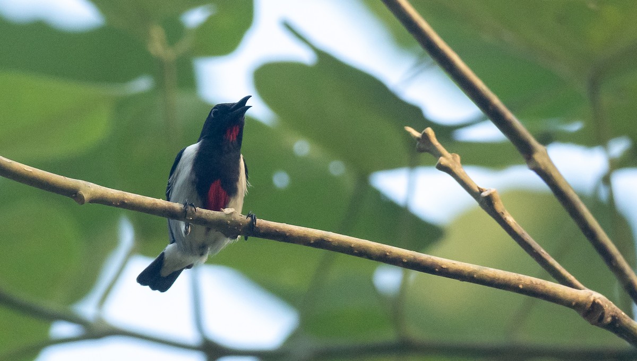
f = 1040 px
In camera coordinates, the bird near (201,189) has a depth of 18.9 inches.
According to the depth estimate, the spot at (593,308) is 14.3 inches from the camera.
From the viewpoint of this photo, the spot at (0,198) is 20.5 inches away.
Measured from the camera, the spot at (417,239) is 19.7 inches away.
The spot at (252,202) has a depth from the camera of 19.5 inches.
